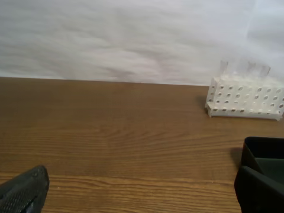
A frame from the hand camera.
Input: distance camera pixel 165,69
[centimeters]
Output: ~61.3 cm.
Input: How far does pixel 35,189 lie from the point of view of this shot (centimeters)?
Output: ~8.6 cm.
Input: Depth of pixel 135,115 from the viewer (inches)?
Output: ~18.3 in.
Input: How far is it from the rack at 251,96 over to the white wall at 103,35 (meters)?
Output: ~0.427 m.
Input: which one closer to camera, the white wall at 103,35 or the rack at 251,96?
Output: The rack.
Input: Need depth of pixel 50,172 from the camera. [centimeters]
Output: ~30.7 cm.
